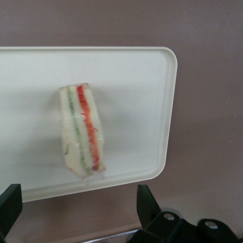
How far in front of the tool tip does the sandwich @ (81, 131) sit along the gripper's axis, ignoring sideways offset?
~13.4cm
